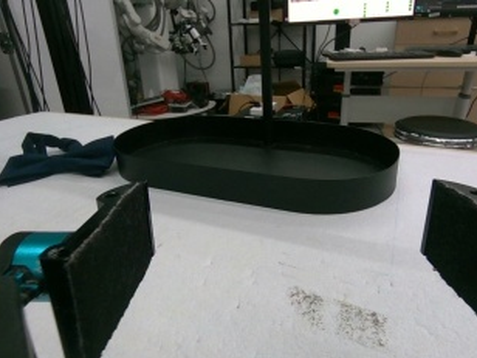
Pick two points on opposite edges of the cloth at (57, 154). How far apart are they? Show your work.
True size ≈ 11.5 cm
Opposite edges: (9, 160), (113, 148)
Apparent size = √((113 - 9)² + (160 - 148)²) = 105 px
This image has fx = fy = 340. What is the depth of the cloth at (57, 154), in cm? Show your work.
Depth = focal length × true size / apparent size = 340 × 11.5 / 105 = 37.2 cm
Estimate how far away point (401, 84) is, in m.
2.374
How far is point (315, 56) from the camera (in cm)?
303.0
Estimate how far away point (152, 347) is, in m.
0.158
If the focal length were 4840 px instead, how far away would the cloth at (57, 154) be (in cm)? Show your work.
Depth = focal length × true size / apparent size = 4840 × 11.5 / 105 = 530.1 cm
